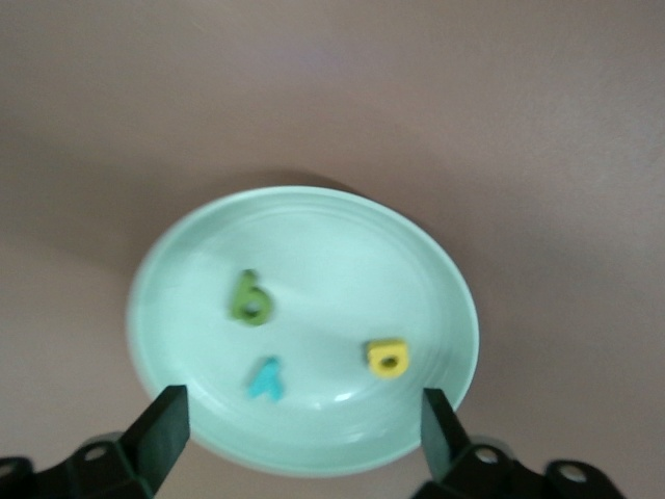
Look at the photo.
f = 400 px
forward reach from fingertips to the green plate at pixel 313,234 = 0.067 meters
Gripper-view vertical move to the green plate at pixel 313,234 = Up
